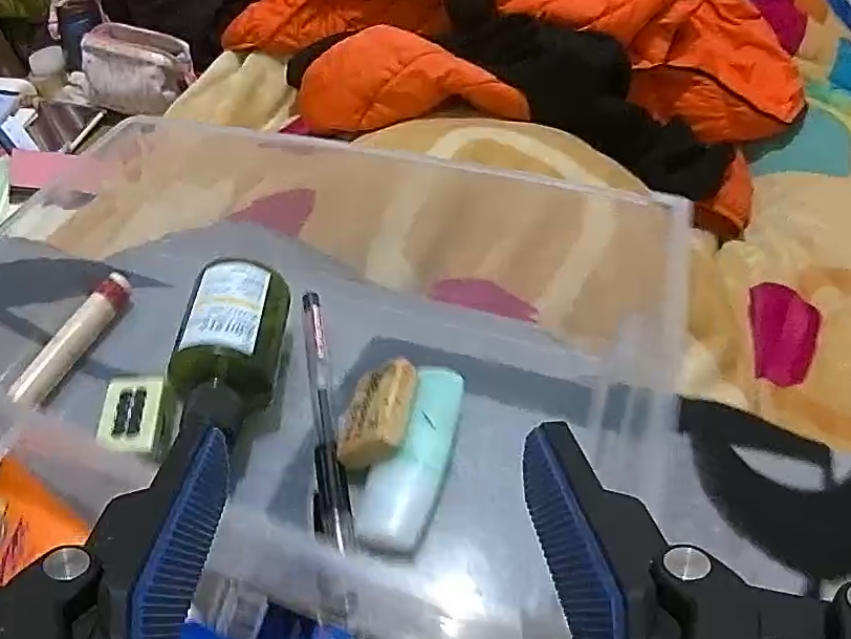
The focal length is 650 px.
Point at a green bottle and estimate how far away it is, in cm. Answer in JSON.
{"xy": [226, 349], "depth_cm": 22.4}
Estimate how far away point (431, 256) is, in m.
0.27
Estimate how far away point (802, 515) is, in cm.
18.7
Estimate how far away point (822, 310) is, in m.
0.46
